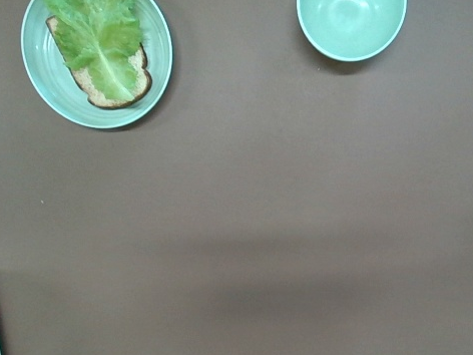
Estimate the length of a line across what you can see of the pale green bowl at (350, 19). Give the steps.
Physical size ≈ 12.8 cm
Edge pixels: (300, 21), (403, 21)
Apparent size = 403 − 300 = 103 px
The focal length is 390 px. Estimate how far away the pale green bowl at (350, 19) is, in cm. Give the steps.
Distance from the camera = focal length × physical size ÷ apparent size = 390 × 12.8 ÷ 103 = 48.5 cm
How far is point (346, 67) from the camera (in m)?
0.536
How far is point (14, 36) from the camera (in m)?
0.530
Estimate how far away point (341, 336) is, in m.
0.614
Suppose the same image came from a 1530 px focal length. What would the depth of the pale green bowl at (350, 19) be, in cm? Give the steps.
Distance from the camera = focal length × physical size ÷ apparent size = 1530 × 12.8 ÷ 103 = 190.1 cm
